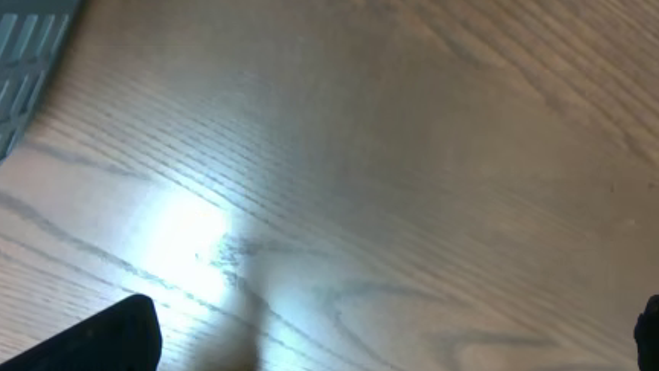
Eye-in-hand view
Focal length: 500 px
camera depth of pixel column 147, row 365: 99 millimeters.
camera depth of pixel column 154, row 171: 375 millimeters.
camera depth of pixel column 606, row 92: 378 millimeters.
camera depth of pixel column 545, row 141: 386 millimeters.
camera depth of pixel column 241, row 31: 352 millimeters.
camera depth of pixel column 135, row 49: 352 millimeters.
